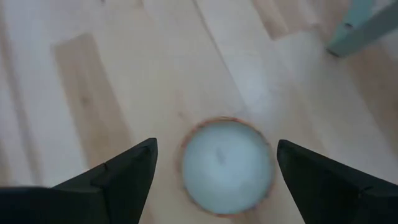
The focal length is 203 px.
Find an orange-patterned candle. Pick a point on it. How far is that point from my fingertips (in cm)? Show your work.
Where the fingertips would meet: pixel (218, 147), depth ≈ 10.9 cm
Orange-patterned candle: pixel (227, 165), depth ≈ 13.1 cm
Ahead = object depth − fingertip depth = 13.1 − 10.9 = 2.2 cm
Right of the fingertips ≈ 0.8 cm
Down from the fingertips ≈ 1.5 cm
Total distance = √(ahead² + right² + down²) = √(2.2² + 0.8² + 1.5²) = 2.8 cm
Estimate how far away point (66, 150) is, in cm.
16.4
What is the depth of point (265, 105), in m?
0.162
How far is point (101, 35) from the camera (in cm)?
17.9
